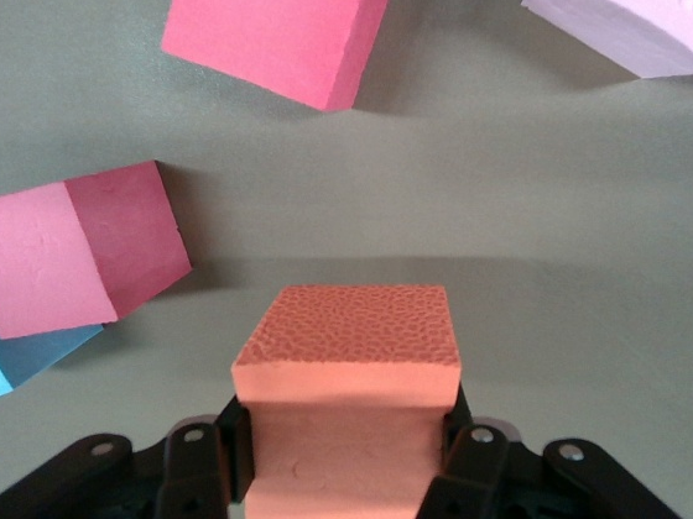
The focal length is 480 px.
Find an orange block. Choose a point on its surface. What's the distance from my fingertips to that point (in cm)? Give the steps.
Where the fingertips would meet: pixel (353, 408), depth ≈ 16.4 cm
Orange block: pixel (345, 373), depth ≈ 12.8 cm
Ahead = object depth − fingertip depth = 12.8 − 16.4 = -3.6 cm
Right of the fingertips ≈ 0.0 cm
Down from the fingertips ≈ -2.3 cm
Straight-line distance = √(ahead² + right² + down²) = √((-3.6)² + 0.0² + (-2.3)²) = 4.3 cm
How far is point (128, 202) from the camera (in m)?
0.214
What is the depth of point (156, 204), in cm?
23.2
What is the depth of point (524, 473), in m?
0.107
